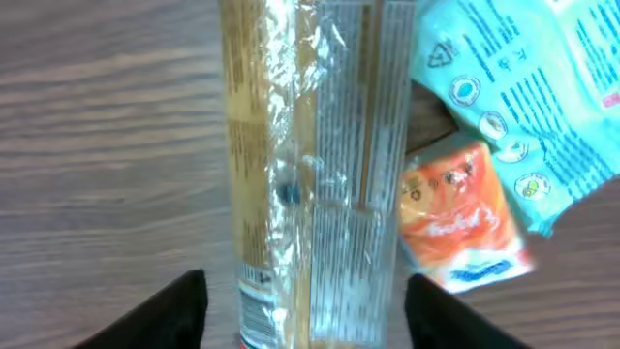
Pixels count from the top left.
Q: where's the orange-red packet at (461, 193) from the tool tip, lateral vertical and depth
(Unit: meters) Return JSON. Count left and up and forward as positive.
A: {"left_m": -0.068, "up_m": 0.006, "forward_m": 0.050}
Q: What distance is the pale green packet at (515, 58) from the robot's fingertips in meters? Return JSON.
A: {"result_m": 0.118}
